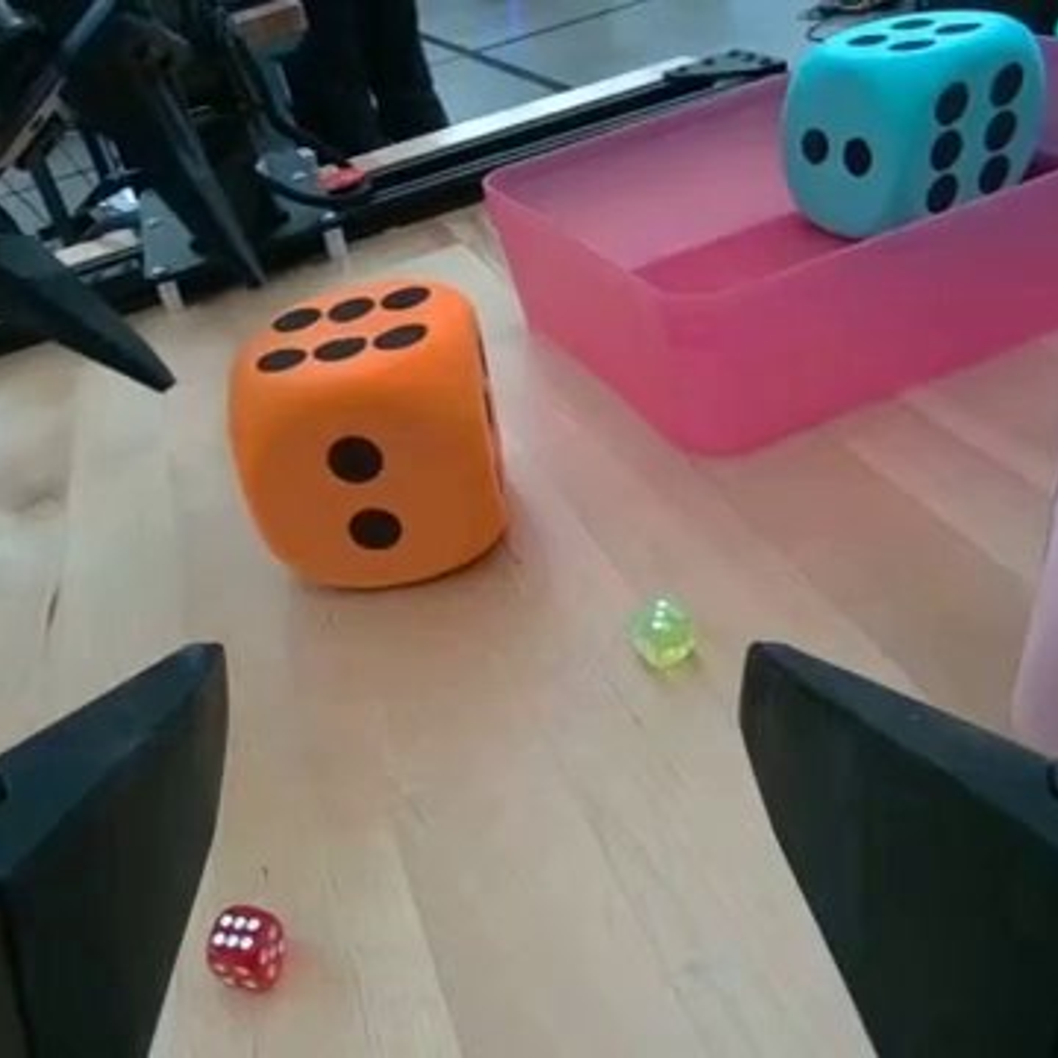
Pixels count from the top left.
If the image were rotated 180 degrees, which side would the pink tray @ [747, 321] be on, right or left?
Answer:
left
If the photo were flipped vertically, which side would the pink tray @ [747, 321] be on, right or left?
Answer:
right
